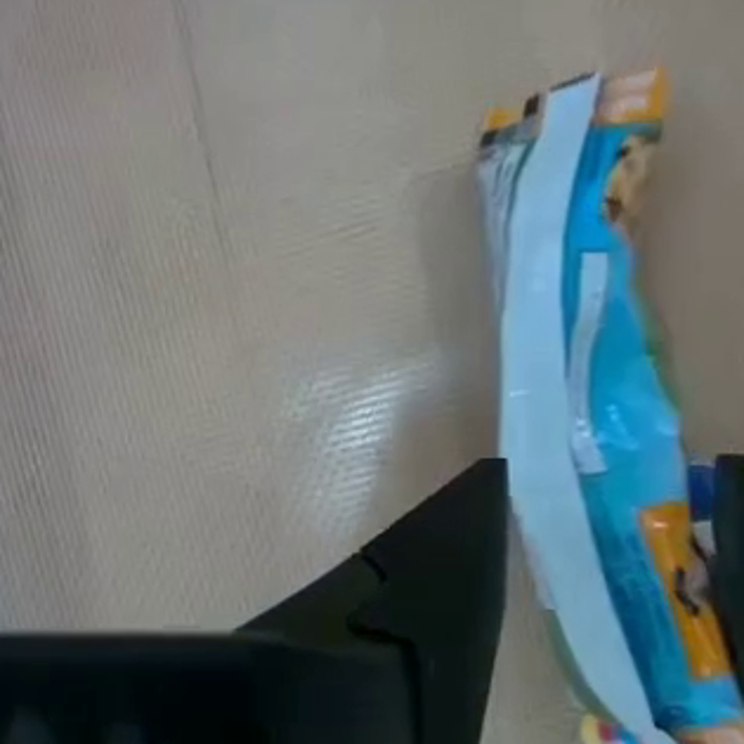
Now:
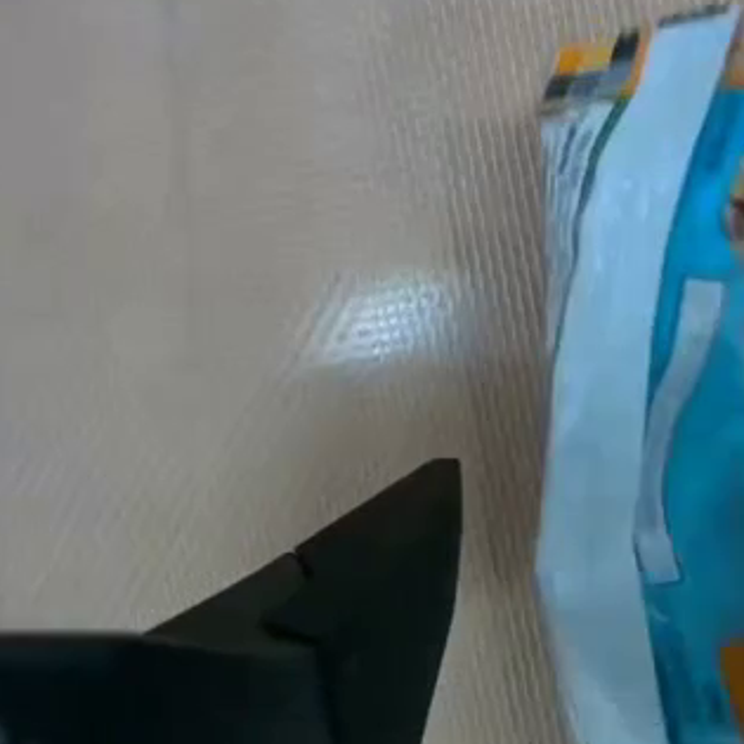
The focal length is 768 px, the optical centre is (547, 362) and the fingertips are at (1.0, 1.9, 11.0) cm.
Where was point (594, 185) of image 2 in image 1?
[515, 200]
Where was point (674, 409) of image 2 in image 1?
[587, 348]
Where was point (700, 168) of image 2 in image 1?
[582, 180]
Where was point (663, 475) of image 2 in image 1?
[587, 397]
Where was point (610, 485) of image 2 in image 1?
[546, 406]
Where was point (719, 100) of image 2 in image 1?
[591, 134]
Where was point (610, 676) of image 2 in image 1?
[560, 539]
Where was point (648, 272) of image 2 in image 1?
[554, 252]
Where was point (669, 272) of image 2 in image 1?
[569, 250]
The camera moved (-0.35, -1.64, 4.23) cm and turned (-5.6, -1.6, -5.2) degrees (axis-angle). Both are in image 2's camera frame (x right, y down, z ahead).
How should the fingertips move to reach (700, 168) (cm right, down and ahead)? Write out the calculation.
Match in image 1: (582, 180)
Lens distortion: small
Without the rotation = (582, 180) rotated by (5.6, 1.6, 5.2) degrees = (625, 103)
Disparity in x = 625 - 700 = -75 px
Pixels from centre = 625 - 547 = 78 px
Depth = (focal length × move right - pixels from centre × move ahead) / disparity = (768 × (-0.35) - 78 × 4.23) / (-75) = (-268.8 - 329.94) / (-75) = -598.74 / (-75) = 8.0 cm
Right of the camera = (x - centre x) × depth / focal length = (700 - 547) × 8.0 / 768 = 1.6 cm
Down from the camera = (y - centre y) × depth / focal length = (168 - 362) × 8.0 / 768 = -2.0 cm
Offset = (right, down, depth) - fingertips = (1.6, -2.0, 8.0) - (1.0, 1.9, 11.0) = (0.6, -3.9, -3.0) cm
Is that point where the fingertips would close? no
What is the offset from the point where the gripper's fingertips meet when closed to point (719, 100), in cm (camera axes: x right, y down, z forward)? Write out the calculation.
Match in image 1: (591, 134)
Lens distortion: small
Without the rotation = (591, 134) rotated by (5.6, 1.6, 5.2) degrees = (639, 55)
Disparity in x = 639 - 719 = -80 px
Pixels from centre = 639 - 547 = 92 px
Depth = (focal length × move right - pixels from centre × move ahead) / disparity = (768 × (-0.35) - 92 × 4.23) / (-80) = (-268.8 - 389.16) / (-80) = -657.96 / (-80) = 8.2 cm
Right of the camera = (x - centre x) × depth / focal length = (719 - 547) × 8.2 / 768 = 1.8 cm
Down from the camera = (y - centre y) × depth / focal length = (100 - 362) × 8.2 / 768 = -2.8 cm
Offset = (right, down, depth) - fingertips = (1.8, -2.8, 8.2) - (1.0, 1.9, 11.0) = (0.8, -4.7, -2.8) cm
Is that point where the fingertips would close? no
